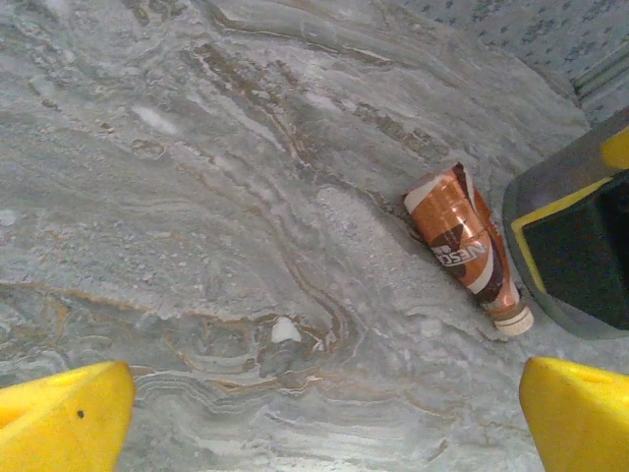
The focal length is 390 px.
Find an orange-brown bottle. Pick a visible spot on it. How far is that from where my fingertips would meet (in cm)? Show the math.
Where the fingertips would meet: at (324, 381), depth ~ 9.3 cm
Orange-brown bottle: at (448, 210), depth ~ 31.4 cm
Forward = object depth - fingertip depth = 31.4 - 9.3 = 22.1 cm
Right of the fingertips ~ 10.4 cm
Down from the fingertips ~ -5.6 cm
Straight-line distance = sqrt(forward**2 + right**2 + down**2) = sqrt(22.1**2 + 10.4**2 + (-5.6)**2) = 25.1 cm
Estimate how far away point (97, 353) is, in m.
0.212
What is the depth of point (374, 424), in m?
0.271
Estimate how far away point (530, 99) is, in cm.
57.5
